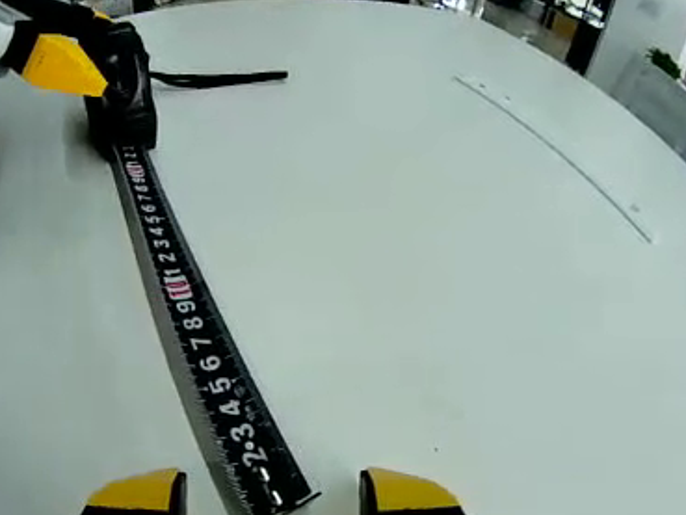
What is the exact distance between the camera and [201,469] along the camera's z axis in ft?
0.391

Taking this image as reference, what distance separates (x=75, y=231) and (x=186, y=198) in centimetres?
6.8

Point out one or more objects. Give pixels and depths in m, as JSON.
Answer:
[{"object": "blade", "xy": [197, 333], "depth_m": 0.142}]

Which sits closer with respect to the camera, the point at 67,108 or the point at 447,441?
the point at 447,441

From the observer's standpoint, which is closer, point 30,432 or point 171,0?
point 30,432

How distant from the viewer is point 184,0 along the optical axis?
3.140 metres

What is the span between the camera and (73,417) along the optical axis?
0.118 m

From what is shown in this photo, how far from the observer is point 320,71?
37.2cm

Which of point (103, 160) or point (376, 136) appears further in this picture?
point (376, 136)

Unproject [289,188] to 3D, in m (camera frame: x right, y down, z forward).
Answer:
(-0.031, -0.041, 0.231)

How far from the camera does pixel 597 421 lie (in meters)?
0.164

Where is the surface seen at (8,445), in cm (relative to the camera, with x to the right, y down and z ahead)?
(-13.0, 7.4, 10.0)

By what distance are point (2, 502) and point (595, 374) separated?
292 mm

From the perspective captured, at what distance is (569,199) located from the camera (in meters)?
0.301

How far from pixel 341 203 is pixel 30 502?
0.218 m

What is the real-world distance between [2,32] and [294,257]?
0.209 meters

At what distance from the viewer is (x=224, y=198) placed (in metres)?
0.216

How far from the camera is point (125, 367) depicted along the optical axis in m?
0.138
